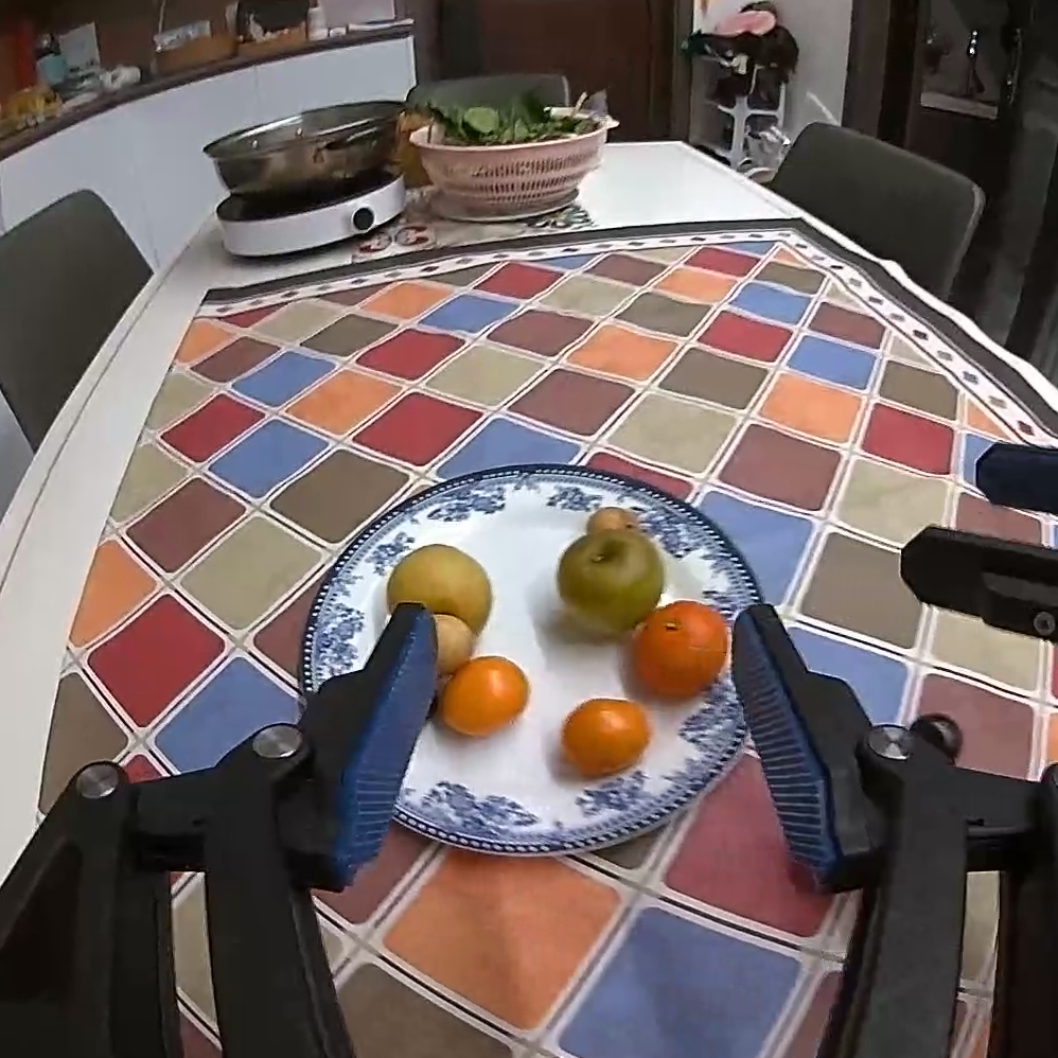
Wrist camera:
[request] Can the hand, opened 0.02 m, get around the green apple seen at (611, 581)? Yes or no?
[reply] no
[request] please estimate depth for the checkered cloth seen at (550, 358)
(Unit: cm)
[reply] 49.9 cm
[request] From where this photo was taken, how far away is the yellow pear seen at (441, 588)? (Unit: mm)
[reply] 270 mm
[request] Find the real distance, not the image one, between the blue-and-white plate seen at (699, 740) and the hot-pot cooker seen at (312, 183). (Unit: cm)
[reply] 69.7 cm
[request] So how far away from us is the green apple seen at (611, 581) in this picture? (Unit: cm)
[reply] 27.5 cm
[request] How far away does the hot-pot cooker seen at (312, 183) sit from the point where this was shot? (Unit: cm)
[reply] 66.1 cm
